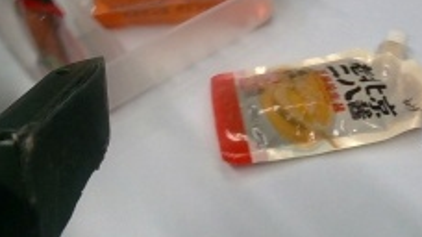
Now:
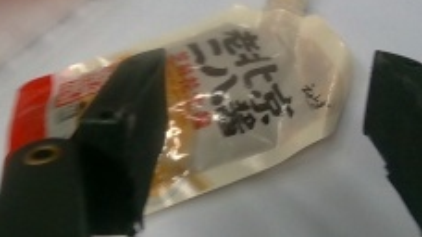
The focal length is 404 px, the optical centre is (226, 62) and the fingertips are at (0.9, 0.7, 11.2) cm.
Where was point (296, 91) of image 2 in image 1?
[399, 102]
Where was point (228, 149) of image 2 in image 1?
[355, 126]
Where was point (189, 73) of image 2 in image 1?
[330, 81]
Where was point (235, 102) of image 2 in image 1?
[360, 101]
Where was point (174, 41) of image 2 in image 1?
[315, 64]
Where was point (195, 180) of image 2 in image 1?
[333, 141]
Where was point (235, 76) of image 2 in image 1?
[360, 87]
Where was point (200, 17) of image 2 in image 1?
[331, 52]
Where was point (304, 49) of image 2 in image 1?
[404, 79]
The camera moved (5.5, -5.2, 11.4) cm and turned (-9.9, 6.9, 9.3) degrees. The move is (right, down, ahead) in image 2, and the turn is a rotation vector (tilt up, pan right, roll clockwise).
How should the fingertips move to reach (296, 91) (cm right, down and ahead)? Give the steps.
Same point in image 1: (399, 102)
Lens distortion: small
Corrected for the turn = (399, 102) rotated by (9.9, -6.9, -9.3) degrees = (343, 8)
Disparity in y = 8 - 91 = -83 px
Pixels from centre = 8 - 62 = -54 px
Depth = (focal length · move down - pixels from centre · move ahead) / disparity = (404 · (-5.2) - (-54) · 11.4) / (-83) = (-2100.8 - (-615.6)) / (-83) = -1485.2 / (-83) = 17.9 cm
Right of the camera = (x - centre x) · depth / focal length = (296 - 226) · 17.9 / 404 = 3.1 cm
Down from the camera = (y - centre y) · depth / focal length = (91 - 62) · 17.9 / 404 = 1.3 cm
From the fingertips = (right, down, depth) - fingertips = (3.1, 1.3, 17.9) - (0.9, 0.7, 11.2) = (2.2, 0.6, 6.7) cm
Between the fingers? no
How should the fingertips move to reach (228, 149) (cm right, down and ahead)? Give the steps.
Same point in image 1: (355, 126)
Lens distortion: small
Corrected for the turn = (355, 126) rotated by (9.9, -6.9, -9.3) degrees = (305, 38)
Disparity in y = 38 - 149 = -111 px
Pixels from centre = 38 - 62 = -24 px
Depth = (focal length · move down - pixels from centre · move ahead) / disparity = (404 · (-5.2) - (-24) · 11.4) / (-111) = (-2100.8 - (-273.6)) / (-111) = -1827.2 / (-111) = 16.5 cm
Right of the camera = (x - centre x) · depth / focal length = (228 - 226) · 16.5 / 404 = 0.1 cm
Down from the camera = (y - centre y) · depth / focal length = (149 - 62) · 16.5 / 404 = 3.6 cm
From the fingertips = (right, down, depth) - fingertips = (0.1, 3.6, 16.5) - (0.9, 0.7, 11.2) = (-0.8, 2.9, 5.3) cm
Between the fingers? no
